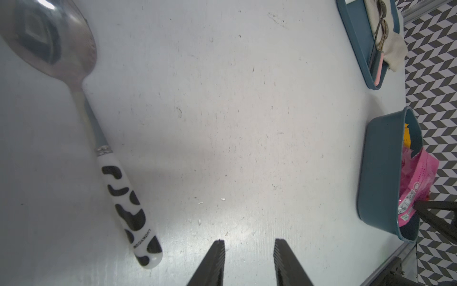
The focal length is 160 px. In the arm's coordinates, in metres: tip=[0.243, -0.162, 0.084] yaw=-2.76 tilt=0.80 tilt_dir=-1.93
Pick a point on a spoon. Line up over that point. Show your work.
Spoon: pixel (45, 30)
Where the gripper would land: (195, 210)
Gap right in the picture ~ -0.098 m
Gap up in the picture ~ 0.116 m
Picture right, in the arm's axes = (cos(yaw), sin(yaw)) = (cos(-2.76), sin(-2.76)) = (-0.928, -0.372)
Picture up, in the arm's axes = (-sin(yaw), cos(yaw)) = (0.372, -0.928)
Move = gap right * picture right + gap up * picture up = -0.098 * (-0.928, -0.372) + 0.116 * (0.372, -0.928) = (0.134, -0.071) m
Goal = tip + move = (0.243, -0.162) + (0.134, -0.071) = (0.377, -0.233) m
Distance to move = sqrt(0.134**2 + (-0.071)**2) = 0.152 m
Lined up before the move (within 0.02 m)? 0.152 >= 0.02, so no
